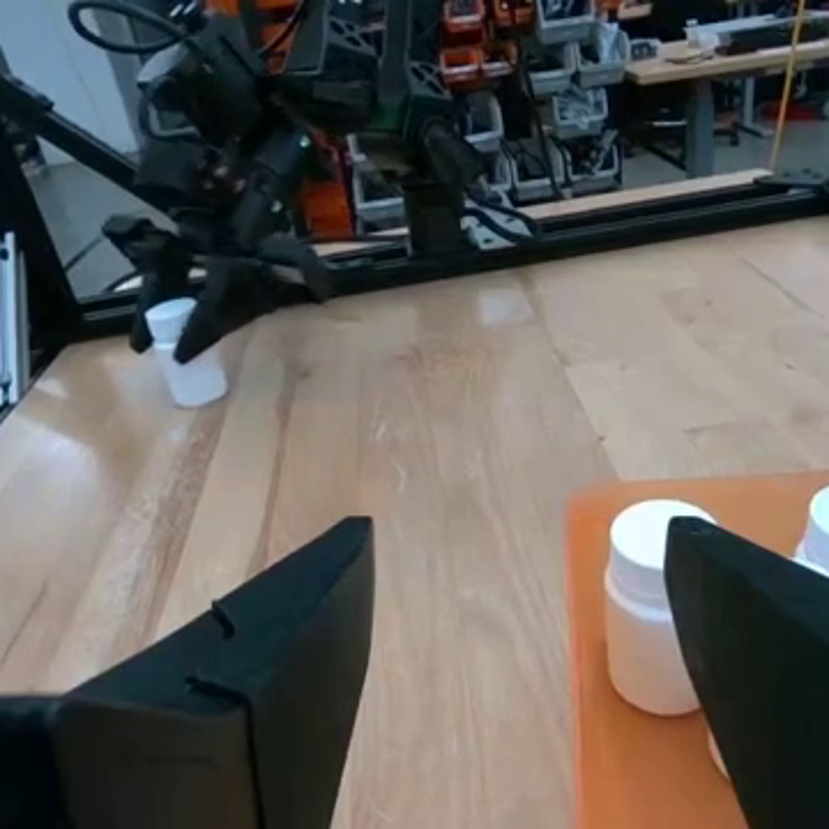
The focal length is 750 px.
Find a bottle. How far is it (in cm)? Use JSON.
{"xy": [643, 655], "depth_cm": 25.0}
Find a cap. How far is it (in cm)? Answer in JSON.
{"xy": [639, 528], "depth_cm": 25.0}
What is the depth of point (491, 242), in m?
0.677
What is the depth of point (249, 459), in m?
0.458
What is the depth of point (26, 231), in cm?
62.7
